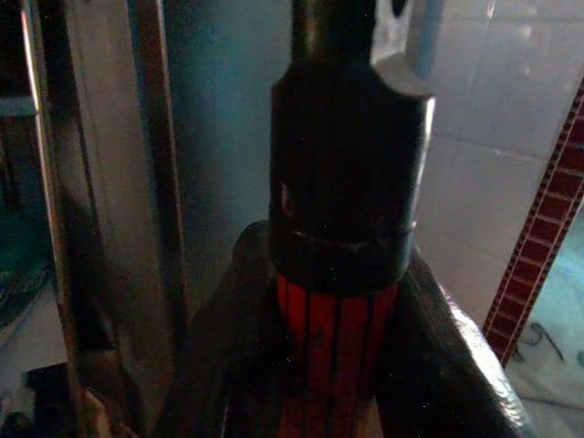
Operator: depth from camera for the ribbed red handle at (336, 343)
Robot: About 6.1 cm.
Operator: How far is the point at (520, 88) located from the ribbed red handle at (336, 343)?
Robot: About 77.5 cm.
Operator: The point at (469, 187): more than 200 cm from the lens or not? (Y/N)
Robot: N.
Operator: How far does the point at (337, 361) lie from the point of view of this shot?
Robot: About 6.3 cm.
